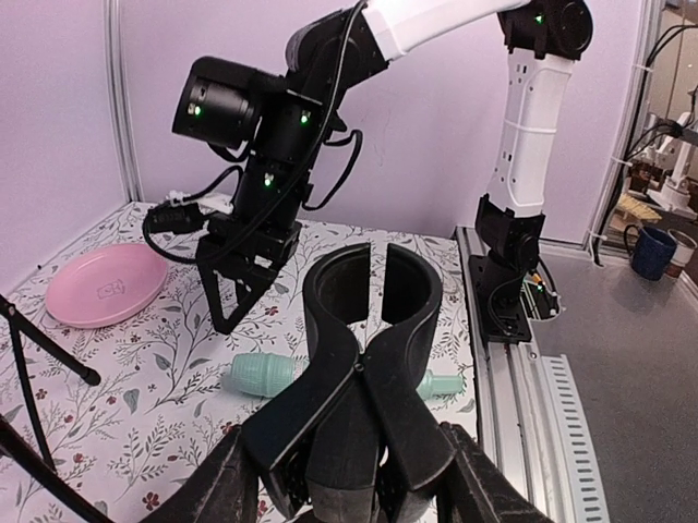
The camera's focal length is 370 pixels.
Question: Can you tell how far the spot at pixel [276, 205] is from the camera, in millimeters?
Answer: about 283 millimeters

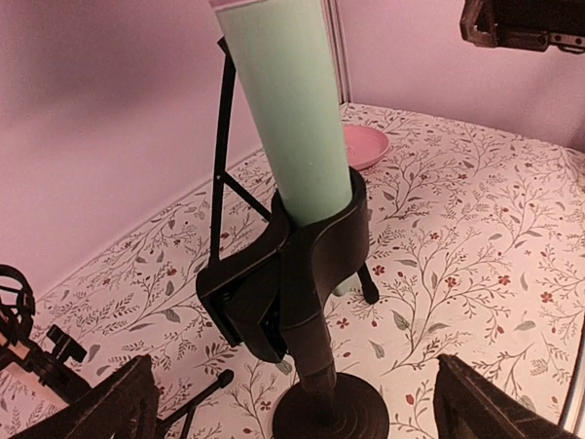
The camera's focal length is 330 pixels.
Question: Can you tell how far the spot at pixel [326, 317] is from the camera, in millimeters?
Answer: about 379 millimeters

